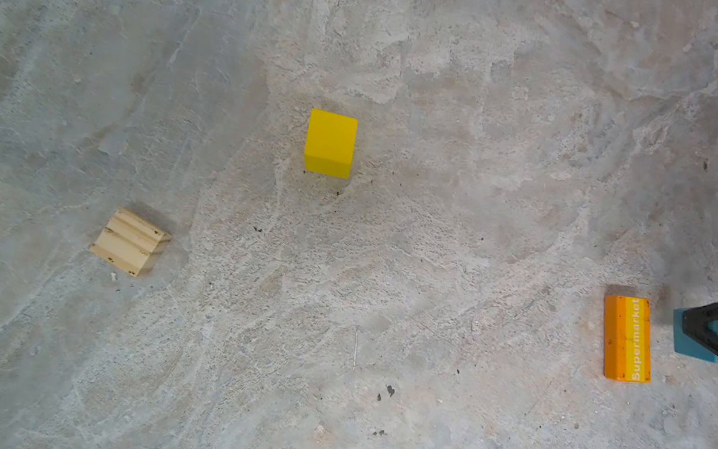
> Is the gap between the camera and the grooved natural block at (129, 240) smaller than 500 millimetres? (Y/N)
Y
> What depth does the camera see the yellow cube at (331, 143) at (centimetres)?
~25.2 centimetres
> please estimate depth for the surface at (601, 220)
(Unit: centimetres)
~29.2 centimetres
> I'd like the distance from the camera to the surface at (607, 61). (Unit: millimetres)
~318 millimetres
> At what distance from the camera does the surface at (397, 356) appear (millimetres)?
~261 millimetres
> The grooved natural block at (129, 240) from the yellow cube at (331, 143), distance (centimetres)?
~13.2 centimetres
